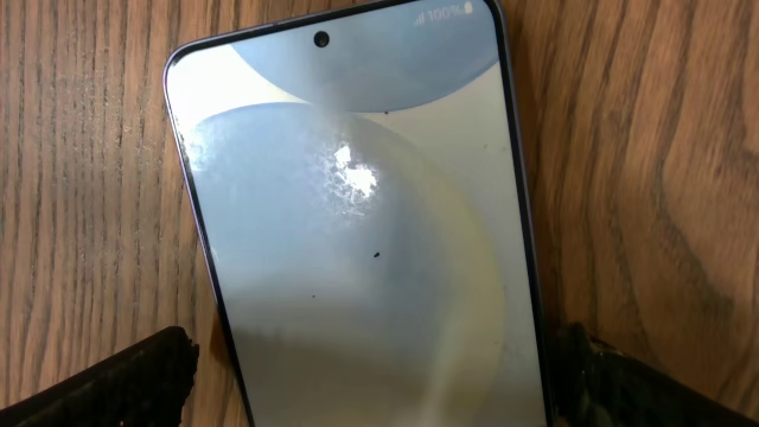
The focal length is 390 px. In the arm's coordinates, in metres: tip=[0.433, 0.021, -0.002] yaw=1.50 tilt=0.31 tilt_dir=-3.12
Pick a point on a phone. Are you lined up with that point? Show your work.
Phone: at (344, 107)
Where the gripper would land: (376, 350)
Offset right in the picture ≈ -0.007 m
Offset up in the picture ≈ 0.059 m
Picture right, in the arm's axes = (cos(yaw), sin(yaw)) = (cos(1.50), sin(1.50)) = (0.071, 0.997)
Picture up, in the arm's axes = (-sin(yaw), cos(yaw)) = (-0.997, 0.071)
Move = offset right × picture right + offset up × picture up = -0.007 × (0.071, 0.997) + 0.059 × (-0.997, 0.071) = (-0.059, -0.003) m
Goal = tip + move = (0.433, 0.021) + (-0.059, -0.003) = (0.374, 0.018) m
Distance to move = √((-0.059)² + (-0.003)²) = 0.059 m
Lined up (within 0.02 m)? 0.059 ≥ 0.02, so no
